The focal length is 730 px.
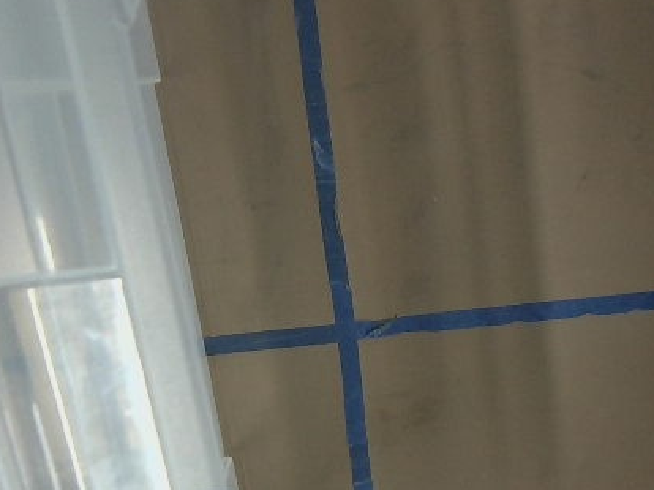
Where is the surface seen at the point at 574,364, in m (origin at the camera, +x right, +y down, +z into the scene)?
(0.127, 0.062, 0.370)

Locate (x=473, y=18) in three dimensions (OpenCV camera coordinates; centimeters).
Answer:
(6.8, -10.5, 33.6)

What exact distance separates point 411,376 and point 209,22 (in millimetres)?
199

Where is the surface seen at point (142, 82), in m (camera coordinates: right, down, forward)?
(-0.085, -0.076, 0.353)

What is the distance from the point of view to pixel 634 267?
1.168 ft

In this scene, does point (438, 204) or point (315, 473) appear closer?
point (438, 204)

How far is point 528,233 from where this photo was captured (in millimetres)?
356

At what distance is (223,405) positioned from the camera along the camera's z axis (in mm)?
387

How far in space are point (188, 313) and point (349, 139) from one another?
119 millimetres

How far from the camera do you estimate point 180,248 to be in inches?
14.55

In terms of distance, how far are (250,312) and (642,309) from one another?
199mm

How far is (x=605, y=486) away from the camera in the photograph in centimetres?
38.3

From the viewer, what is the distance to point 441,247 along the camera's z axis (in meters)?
0.361

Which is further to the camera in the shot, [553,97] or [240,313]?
[240,313]

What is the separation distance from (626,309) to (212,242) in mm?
210

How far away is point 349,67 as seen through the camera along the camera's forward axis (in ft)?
1.132

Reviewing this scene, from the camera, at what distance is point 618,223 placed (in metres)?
0.352

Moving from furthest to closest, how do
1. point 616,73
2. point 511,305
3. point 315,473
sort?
point 315,473 → point 511,305 → point 616,73

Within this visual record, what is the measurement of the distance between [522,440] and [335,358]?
0.108 metres

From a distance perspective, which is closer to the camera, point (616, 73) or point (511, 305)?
point (616, 73)

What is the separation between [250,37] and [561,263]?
0.609 ft

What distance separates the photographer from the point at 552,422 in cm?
37.8

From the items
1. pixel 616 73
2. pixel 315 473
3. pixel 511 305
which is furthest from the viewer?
pixel 315 473
